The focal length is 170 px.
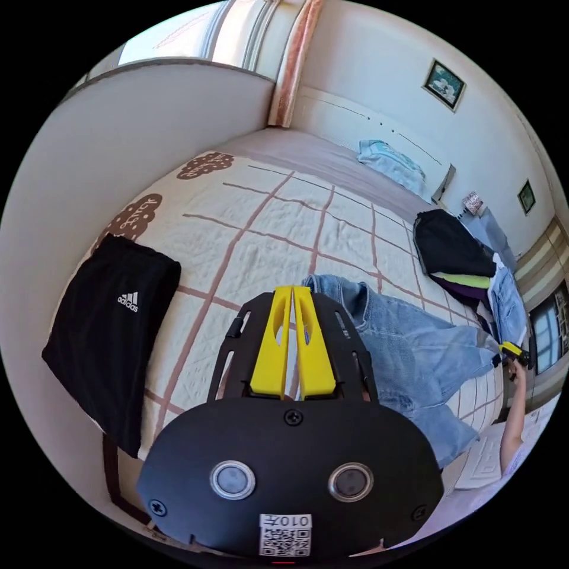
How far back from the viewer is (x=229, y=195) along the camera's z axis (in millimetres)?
465

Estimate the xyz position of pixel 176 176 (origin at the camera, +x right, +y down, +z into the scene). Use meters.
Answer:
(-0.436, -0.446, 0.481)

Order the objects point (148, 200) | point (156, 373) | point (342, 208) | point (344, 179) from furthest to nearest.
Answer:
point (344, 179), point (342, 208), point (148, 200), point (156, 373)

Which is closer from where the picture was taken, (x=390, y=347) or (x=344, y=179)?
(x=390, y=347)

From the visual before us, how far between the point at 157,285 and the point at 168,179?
53.5 centimetres

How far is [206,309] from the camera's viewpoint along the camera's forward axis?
29.0cm

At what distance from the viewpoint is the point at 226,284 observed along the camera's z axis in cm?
32.3

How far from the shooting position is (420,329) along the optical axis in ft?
1.154

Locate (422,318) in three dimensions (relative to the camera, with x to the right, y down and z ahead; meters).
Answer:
(0.384, 0.082, 0.369)

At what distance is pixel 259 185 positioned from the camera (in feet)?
1.736

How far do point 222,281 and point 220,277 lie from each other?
0.44 inches

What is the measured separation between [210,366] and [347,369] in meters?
0.249

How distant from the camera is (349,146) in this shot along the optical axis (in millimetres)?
1299

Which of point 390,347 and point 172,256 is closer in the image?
point 390,347

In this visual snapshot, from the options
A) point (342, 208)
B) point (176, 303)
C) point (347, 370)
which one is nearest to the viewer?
point (347, 370)

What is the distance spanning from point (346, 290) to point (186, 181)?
0.657 metres

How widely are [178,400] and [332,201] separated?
736 millimetres

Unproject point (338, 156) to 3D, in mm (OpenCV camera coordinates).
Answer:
(415, -1055, 1026)

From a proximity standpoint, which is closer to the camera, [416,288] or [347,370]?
[347,370]

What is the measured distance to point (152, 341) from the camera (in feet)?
0.734

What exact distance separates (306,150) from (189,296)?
1.203 metres

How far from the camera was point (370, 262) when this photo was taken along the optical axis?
1.466ft

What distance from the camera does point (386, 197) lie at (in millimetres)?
799
